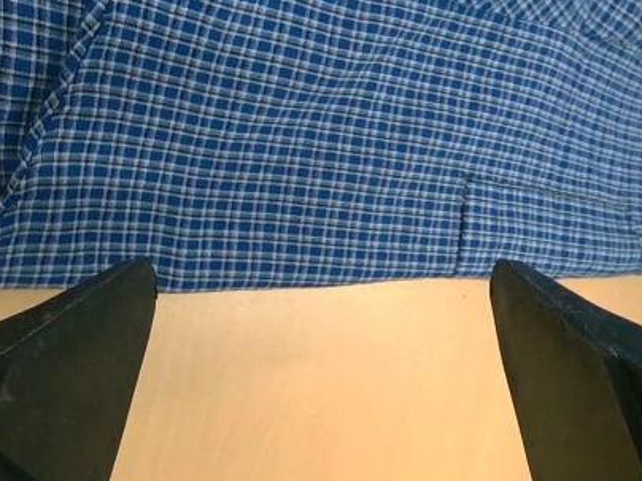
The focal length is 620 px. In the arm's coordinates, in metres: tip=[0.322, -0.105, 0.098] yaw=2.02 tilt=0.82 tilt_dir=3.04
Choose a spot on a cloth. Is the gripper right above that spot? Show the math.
Cloth: at (262, 51)
Spot straight below the gripper: (213, 204)
Gap right in the picture ≈ 0.019 m
Gap up in the picture ≈ 0.053 m
Picture right, in the arm's axes = (cos(yaw), sin(yaw)) = (cos(2.02), sin(2.02)) = (-0.434, 0.901)
Picture up, in the arm's axes = (-sin(yaw), cos(yaw)) = (-0.901, -0.434)
Move = gap right · picture right + gap up · picture up = 0.019 · (-0.434, 0.901) + 0.053 · (-0.901, -0.434) = (-0.056, -0.006) m
Goal = tip + move = (0.322, -0.105) + (-0.056, -0.006) = (0.266, -0.111) m
Distance to move = √((-0.056)² + (-0.006)²) = 0.056 m
Lined up (within 0.02 m)? 0.056 ≥ 0.02, so no
